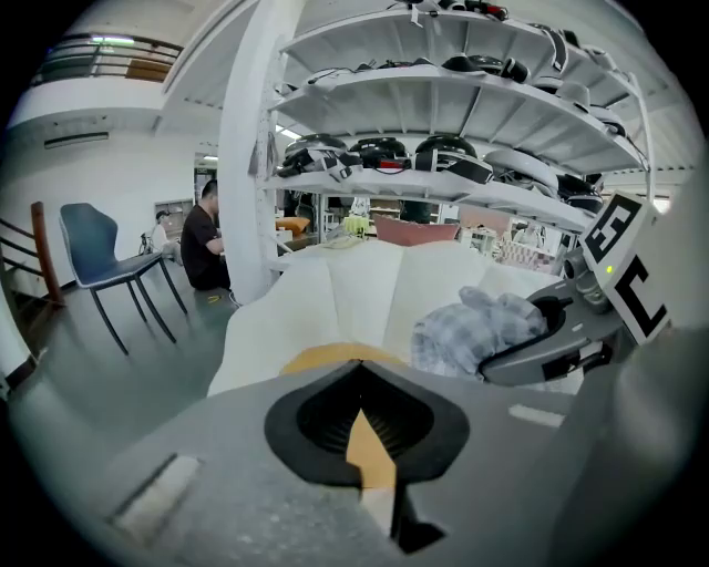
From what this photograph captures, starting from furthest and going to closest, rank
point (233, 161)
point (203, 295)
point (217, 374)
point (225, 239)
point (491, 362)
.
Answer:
point (203, 295) → point (225, 239) → point (233, 161) → point (217, 374) → point (491, 362)

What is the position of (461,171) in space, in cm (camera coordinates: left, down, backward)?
(-28.5, -30.4, -36.8)

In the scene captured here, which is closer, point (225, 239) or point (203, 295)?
point (225, 239)

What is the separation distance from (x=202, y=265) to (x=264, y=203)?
68.9cm

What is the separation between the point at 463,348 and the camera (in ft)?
0.41

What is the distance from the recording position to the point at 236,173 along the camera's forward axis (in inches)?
24.18

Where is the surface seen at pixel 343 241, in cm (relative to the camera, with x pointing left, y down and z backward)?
(9.1, -26.4, -109.5)

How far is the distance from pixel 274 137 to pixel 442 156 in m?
0.78

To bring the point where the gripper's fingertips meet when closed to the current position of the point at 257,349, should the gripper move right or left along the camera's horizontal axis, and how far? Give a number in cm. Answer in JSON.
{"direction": "left", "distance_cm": 26.5}

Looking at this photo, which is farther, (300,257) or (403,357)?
(300,257)

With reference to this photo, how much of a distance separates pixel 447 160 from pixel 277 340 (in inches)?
31.82

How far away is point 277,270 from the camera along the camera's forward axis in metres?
0.89

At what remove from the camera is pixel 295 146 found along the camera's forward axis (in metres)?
0.60

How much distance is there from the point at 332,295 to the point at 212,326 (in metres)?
0.79

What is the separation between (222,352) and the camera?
601 millimetres

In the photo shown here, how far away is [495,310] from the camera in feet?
0.43

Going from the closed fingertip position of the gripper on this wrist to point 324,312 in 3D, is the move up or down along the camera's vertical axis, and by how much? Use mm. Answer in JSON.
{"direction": "down", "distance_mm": 40}

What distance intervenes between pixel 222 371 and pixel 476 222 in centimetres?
609.8

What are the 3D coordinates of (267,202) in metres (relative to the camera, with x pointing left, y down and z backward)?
(0.473, -0.418, -0.770)

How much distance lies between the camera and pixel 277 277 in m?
0.91

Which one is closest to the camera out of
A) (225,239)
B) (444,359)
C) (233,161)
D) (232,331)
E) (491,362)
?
(491,362)

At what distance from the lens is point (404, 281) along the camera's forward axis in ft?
1.54

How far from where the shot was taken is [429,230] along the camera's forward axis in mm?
1023

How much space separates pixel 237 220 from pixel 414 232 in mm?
1060

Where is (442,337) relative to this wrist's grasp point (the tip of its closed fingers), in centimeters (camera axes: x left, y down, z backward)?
(-7.0, -0.2, -3.1)

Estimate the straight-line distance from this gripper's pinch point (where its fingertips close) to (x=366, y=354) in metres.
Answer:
0.36

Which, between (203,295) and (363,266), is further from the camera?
(203,295)
